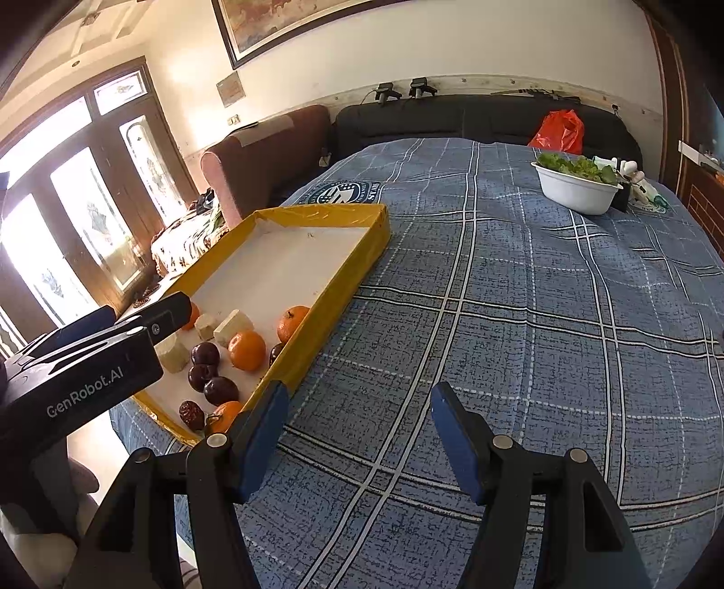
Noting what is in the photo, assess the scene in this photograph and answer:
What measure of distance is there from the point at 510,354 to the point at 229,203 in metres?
1.489

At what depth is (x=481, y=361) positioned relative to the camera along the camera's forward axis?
19.4 centimetres

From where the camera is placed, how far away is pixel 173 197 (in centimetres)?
255.6

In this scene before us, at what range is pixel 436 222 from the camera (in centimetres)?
34.5

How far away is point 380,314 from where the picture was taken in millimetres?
253

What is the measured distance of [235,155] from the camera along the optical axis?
1.145 m

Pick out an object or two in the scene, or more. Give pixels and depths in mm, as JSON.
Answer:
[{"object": "table", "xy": [521, 317], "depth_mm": 209}]

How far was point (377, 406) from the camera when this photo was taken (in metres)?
0.189

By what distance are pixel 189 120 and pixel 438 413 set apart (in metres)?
3.454

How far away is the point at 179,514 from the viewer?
5.44 inches

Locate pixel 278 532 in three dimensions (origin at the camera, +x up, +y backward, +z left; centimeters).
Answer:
(-13.7, -12.8, 5.0)

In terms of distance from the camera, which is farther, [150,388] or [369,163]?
[369,163]

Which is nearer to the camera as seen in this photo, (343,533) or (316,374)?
(343,533)

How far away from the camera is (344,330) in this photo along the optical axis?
0.248 m

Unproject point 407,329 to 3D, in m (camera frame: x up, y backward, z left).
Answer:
(-0.014, -0.232, -0.042)

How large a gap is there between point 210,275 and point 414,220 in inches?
11.77

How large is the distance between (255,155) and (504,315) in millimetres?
1489

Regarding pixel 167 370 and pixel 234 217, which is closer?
pixel 167 370
